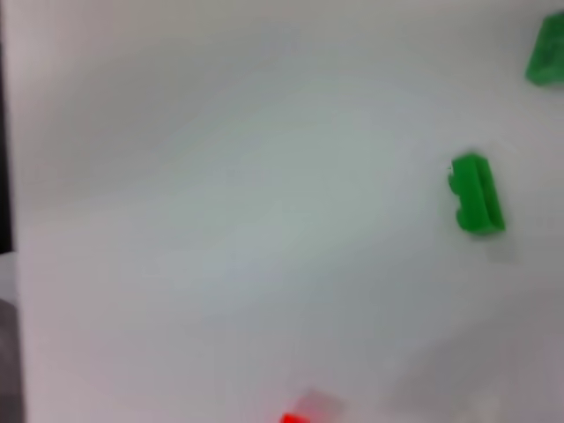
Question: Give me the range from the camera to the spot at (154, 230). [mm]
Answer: Approx. 249 millimetres

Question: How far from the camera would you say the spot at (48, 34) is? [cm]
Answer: Approx. 29 centimetres

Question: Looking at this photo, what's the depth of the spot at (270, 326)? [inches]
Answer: Approx. 9 inches

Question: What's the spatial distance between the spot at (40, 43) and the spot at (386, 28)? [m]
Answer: Approx. 0.18 metres

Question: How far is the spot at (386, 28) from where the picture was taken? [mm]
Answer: Approx. 263 millimetres

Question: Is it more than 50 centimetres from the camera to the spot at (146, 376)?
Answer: Nope

